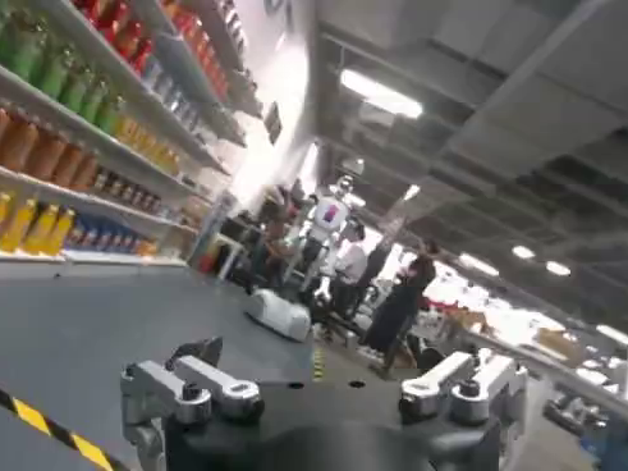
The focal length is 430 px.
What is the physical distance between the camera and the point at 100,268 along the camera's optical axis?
9.010ft

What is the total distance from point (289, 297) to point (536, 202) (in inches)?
153.47

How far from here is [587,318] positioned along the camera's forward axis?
7453mm

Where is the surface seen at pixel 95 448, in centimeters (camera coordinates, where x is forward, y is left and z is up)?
(98.9, 53.0, -51.5)

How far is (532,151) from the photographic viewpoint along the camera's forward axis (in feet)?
15.548

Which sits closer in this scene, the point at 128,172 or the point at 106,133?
the point at 106,133

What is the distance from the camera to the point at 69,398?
1.134 m

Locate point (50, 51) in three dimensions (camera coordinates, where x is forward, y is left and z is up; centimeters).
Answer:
(144.0, 91.8, 63.8)

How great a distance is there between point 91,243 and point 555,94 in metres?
3.840

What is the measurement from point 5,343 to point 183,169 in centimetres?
271.7

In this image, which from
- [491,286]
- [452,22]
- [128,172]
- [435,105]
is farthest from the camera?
[491,286]

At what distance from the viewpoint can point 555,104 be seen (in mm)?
3822

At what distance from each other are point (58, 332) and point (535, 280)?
7749mm

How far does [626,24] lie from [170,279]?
152.13 inches

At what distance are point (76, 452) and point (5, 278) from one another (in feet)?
3.779

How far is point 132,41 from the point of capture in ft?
6.002

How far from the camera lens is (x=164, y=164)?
2964mm

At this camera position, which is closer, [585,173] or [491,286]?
[585,173]

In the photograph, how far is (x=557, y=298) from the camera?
752.4 centimetres

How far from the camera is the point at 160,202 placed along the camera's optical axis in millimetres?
3454

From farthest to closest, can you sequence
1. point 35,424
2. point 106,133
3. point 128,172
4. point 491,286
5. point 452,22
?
point 491,286
point 452,22
point 128,172
point 106,133
point 35,424

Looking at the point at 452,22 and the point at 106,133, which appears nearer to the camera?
the point at 106,133

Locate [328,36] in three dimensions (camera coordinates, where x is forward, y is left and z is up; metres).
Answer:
(5.236, -0.167, 2.435)
